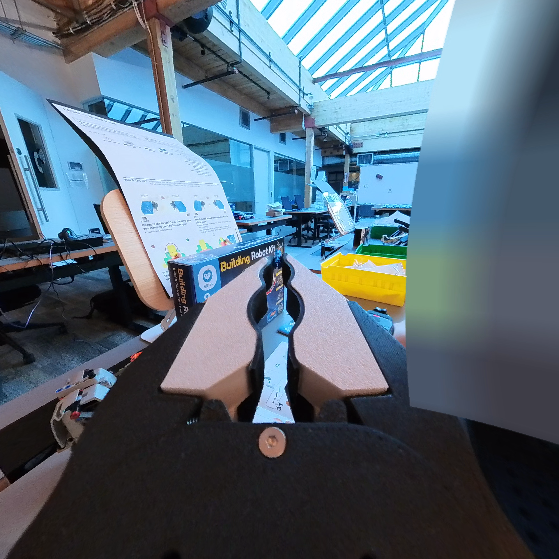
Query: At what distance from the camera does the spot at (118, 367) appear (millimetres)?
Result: Approx. 475 millimetres
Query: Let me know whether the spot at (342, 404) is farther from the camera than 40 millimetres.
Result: Yes
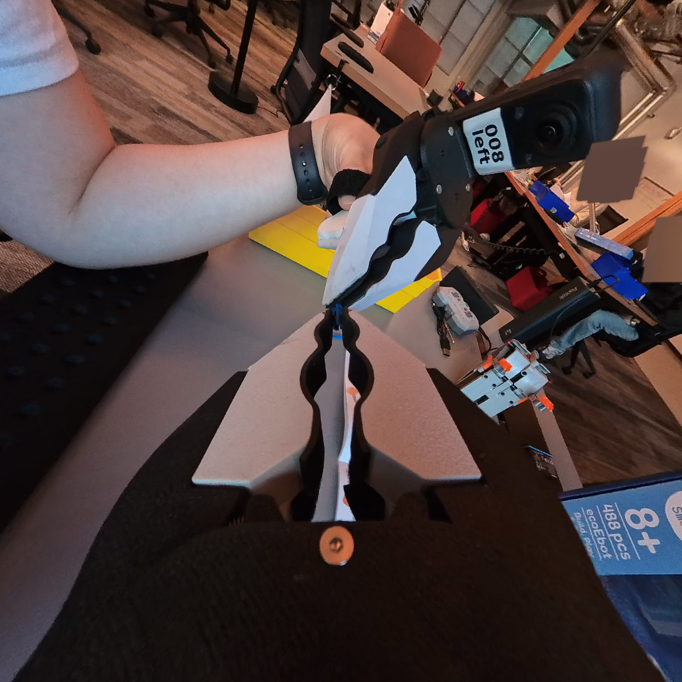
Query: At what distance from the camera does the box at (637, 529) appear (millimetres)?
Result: Approx. 238 millimetres
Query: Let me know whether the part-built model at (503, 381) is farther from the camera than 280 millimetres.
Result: Yes
